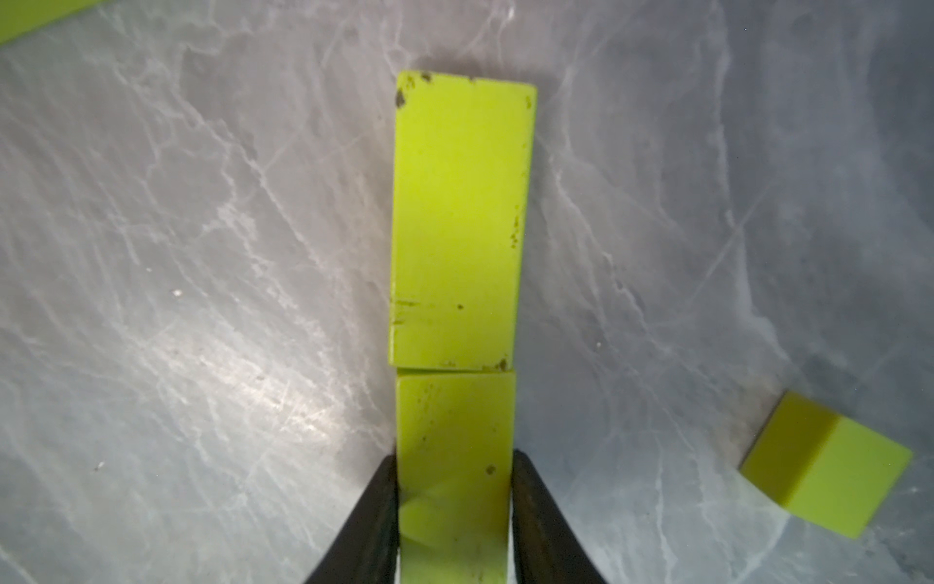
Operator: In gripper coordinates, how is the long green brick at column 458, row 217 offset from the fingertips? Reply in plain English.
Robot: 0.0 cm to the left, 6.7 cm up and 1.1 cm forward, gripper frame.
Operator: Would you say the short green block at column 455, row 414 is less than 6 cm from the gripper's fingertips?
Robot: yes
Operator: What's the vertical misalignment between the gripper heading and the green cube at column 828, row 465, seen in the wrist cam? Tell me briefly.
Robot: A correction of 0.3 cm up.
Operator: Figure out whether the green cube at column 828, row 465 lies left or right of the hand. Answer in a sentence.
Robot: For the green cube at column 828, row 465, it's right.
